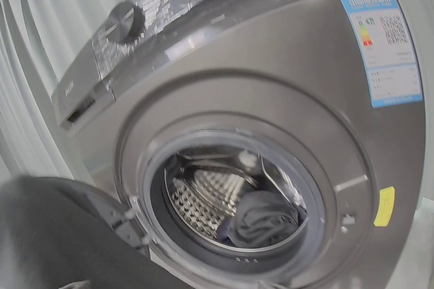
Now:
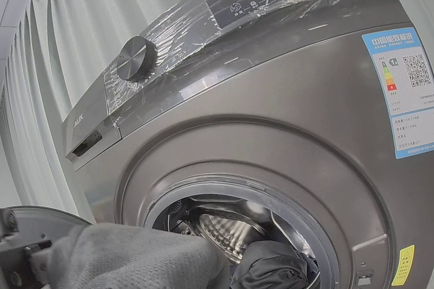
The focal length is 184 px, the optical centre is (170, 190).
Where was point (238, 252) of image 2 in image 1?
[233, 206]
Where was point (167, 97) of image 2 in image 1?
[157, 57]
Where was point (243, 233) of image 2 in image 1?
[236, 187]
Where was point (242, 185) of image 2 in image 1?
[232, 133]
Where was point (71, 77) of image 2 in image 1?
[53, 50]
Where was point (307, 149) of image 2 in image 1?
[290, 98]
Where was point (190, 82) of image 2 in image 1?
[178, 41]
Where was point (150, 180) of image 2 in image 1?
[145, 138]
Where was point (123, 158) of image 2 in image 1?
[118, 119]
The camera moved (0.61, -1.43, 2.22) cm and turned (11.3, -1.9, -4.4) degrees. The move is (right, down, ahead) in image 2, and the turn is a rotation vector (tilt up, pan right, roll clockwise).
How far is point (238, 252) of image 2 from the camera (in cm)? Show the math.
Match in image 1: (233, 206)
Lens distortion: too large to triangulate
Depth ~ 57.6 cm
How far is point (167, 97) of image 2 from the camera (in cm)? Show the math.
Match in image 1: (157, 57)
Lens distortion: too large to triangulate
Depth ~ 20.7 cm
